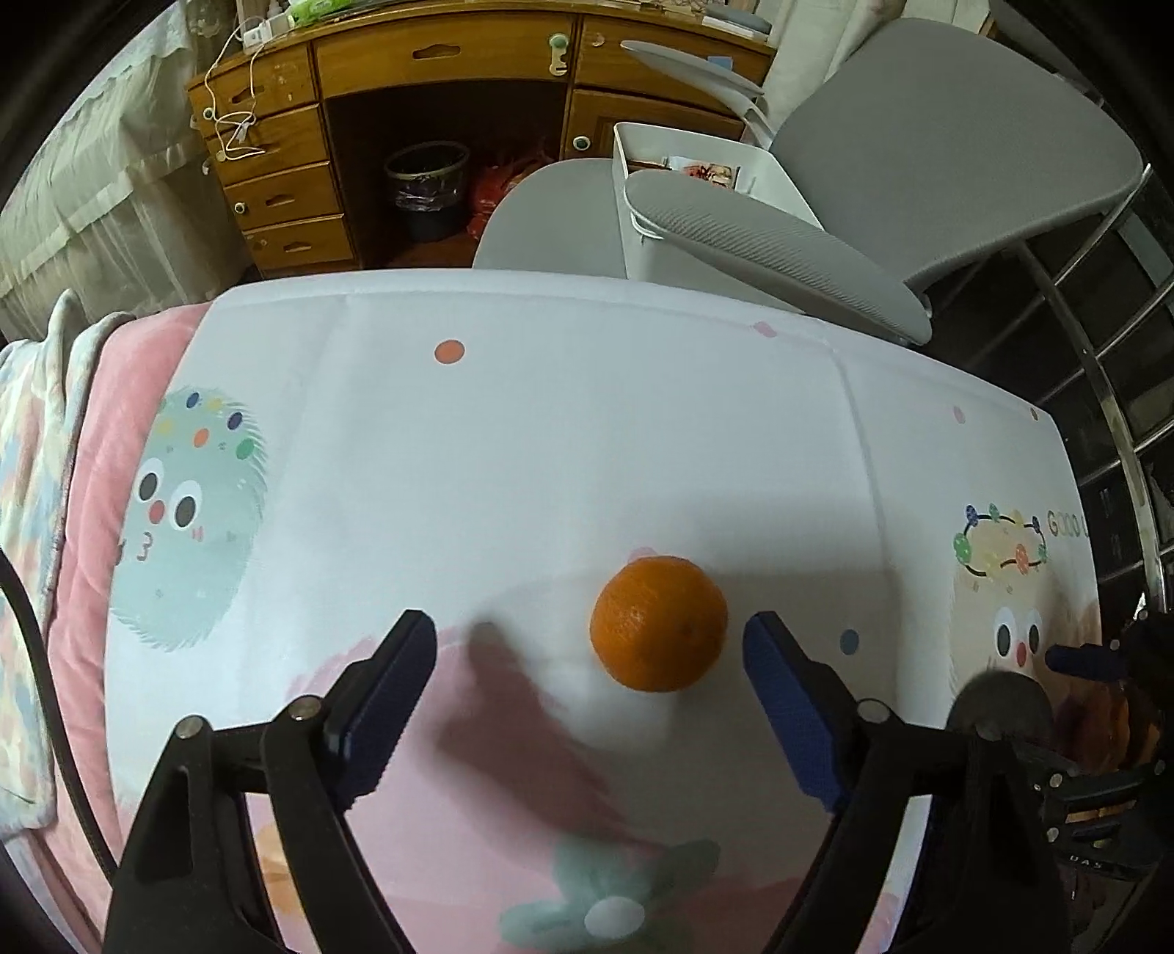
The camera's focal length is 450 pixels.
<question>Can you estimate how far the grey office chair at (844,184) is from the small orange at (659,624)? Report lengths in metres. A rough figure will do.</question>
<answer>0.56m</answer>
<question>Can the hand, opened 0.05m, get around the small orange? (yes/no)</question>
<answer>yes</answer>
<question>Which has the larger distance to the camera, the cartoon-print tablecloth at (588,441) or the grey office chair?</question>
<answer>the grey office chair</answer>
<question>Based on this photo, what's the distance between the cartoon-print tablecloth and the white box at (690,149)? Report lengths in metres. A rough figure will do.</question>
<answer>0.63m</answer>
